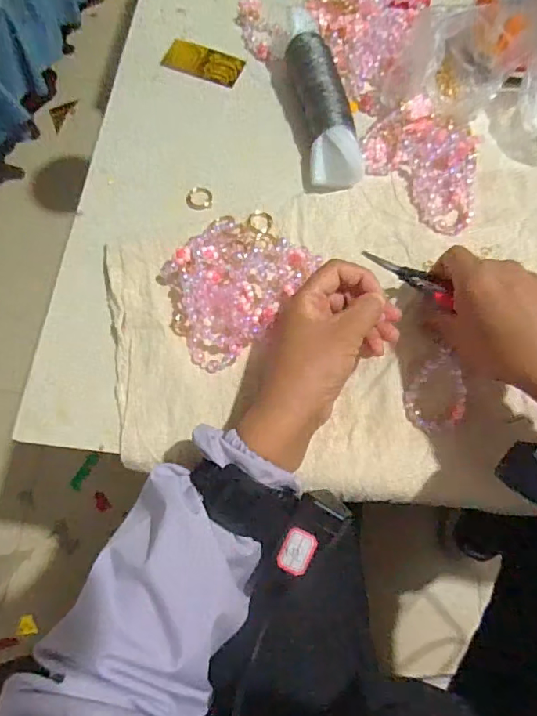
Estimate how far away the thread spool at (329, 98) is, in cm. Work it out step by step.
Endpoints: (301, 7), (338, 190)
Real size ≈ 17.6 cm
Apparent size = √((338 − 301)² + (190 − 7)²) = 187 px
Focal length ≈ 480 px
Distance from the camera = focal length × real size ÷ apparent size = 480 × 17.6 ÷ 187 = 45.2 cm
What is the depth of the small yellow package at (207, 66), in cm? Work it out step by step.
Endpoints: (167, 51), (240, 75)
Real size ≈ 8.0 cm
Apparent size = √((240 − 167)² + (75 − 51)²) = 77 px
Distance from the camera = focal length × real size ÷ apparent size = 480 × 8.0 ÷ 77 = 49.9 cm
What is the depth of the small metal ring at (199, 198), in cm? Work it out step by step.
Endpoints: (185, 199), (212, 199)
Real size ≈ 2.5 cm
Apparent size = 212 − 185 = 27 px
Distance from the camera = focal length × real size ÷ apparent size = 480 × 2.5 ÷ 27 = 44.4 cm
